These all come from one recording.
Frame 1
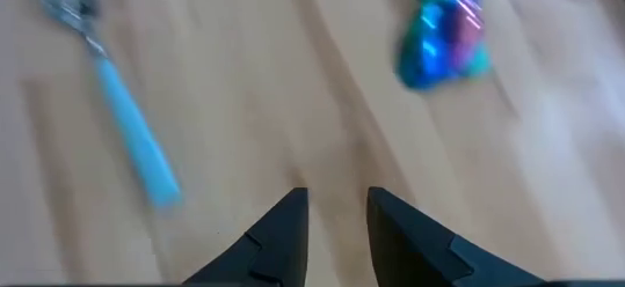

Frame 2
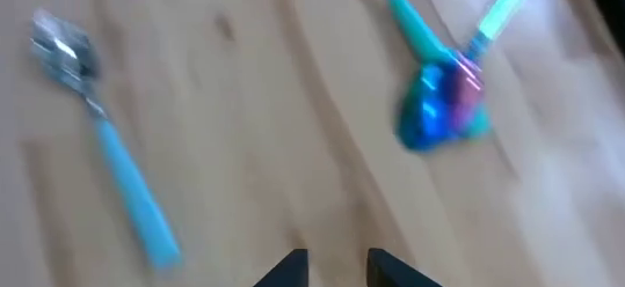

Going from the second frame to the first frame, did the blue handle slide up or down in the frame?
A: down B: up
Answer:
B
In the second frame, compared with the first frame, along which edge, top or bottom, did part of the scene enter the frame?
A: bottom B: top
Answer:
B
